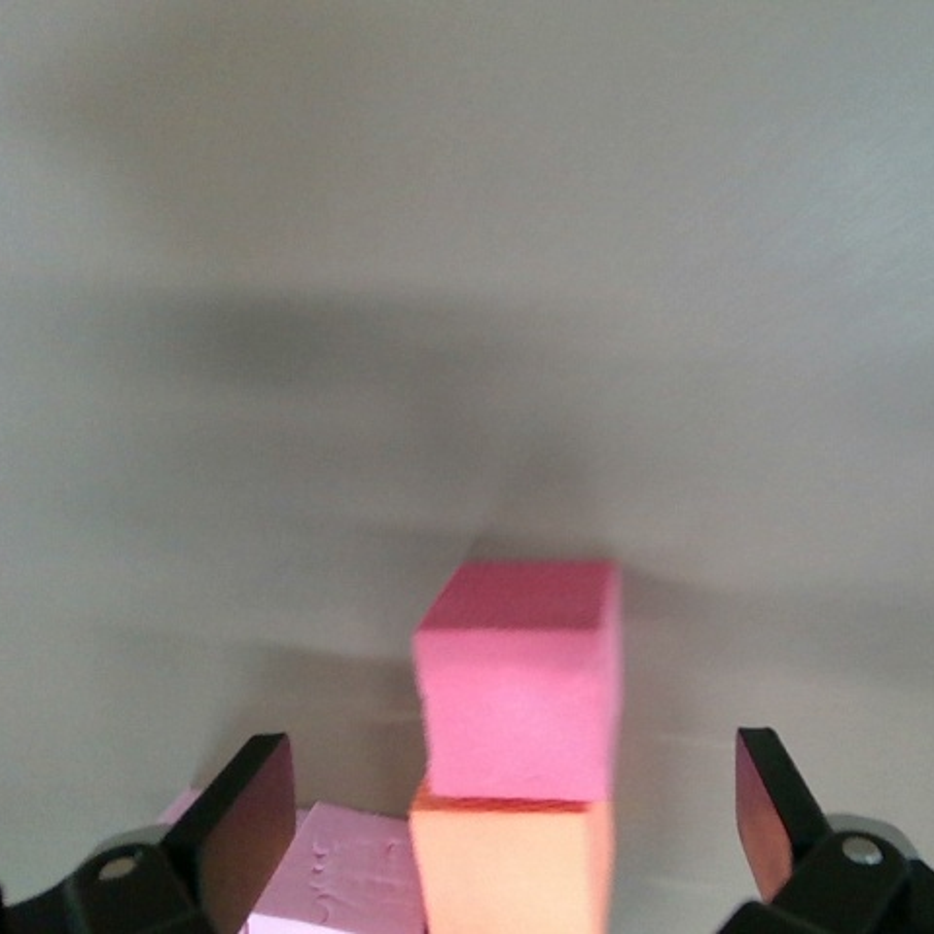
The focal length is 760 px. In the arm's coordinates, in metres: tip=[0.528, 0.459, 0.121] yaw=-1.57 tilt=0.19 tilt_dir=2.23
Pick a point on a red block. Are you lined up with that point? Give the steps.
Red block: at (520, 678)
Where the gripper would land: (563, 609)
Error right in the picture ~ -0.011 m
Error up in the picture ~ -0.017 m
Picture right, in the arm's axes = (cos(yaw), sin(yaw)) = (cos(-1.57), sin(-1.57)) = (0.001, -1.000)
Picture up, in the arm's axes = (-sin(yaw), cos(yaw)) = (1.000, 0.001)
Move = error right * picture right + error up * picture up = -0.011 * (0.001, -1.000) + (-0.017) * (1.000, 0.001) = (-0.017, 0.011) m
Target = tip + move = (0.528, 0.459) + (-0.017, 0.011) = (0.511, 0.470) m
Distance to move = sqrt((-0.017)**2 + 0.011**2) = 0.02025 m
Lined up (within 0.02 m)? 0.02025 >= 0.02, so no
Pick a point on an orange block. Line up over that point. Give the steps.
Orange block: at (512, 868)
Where the gripper would land: (563, 609)
Error right in the picture ~ -0.016 m
Error up in the picture ~ -0.086 m
Picture right, in the arm's axes = (cos(yaw), sin(yaw)) = (cos(-1.57), sin(-1.57)) = (0.001, -1.000)
Picture up, in the arm's axes = (-sin(yaw), cos(yaw)) = (1.000, 0.001)
Move = error right * picture right + error up * picture up = -0.016 * (0.001, -1.000) + (-0.086) * (1.000, 0.001) = (-0.086, 0.016) m
Target = tip + move = (0.528, 0.459) + (-0.086, 0.016) = (0.442, 0.475) m
Distance to move = sqrt((-0.086)**2 + 0.016**2) = 0.087 m
Lined up already (within 0.02 m)? 0.087 >= 0.02, so no
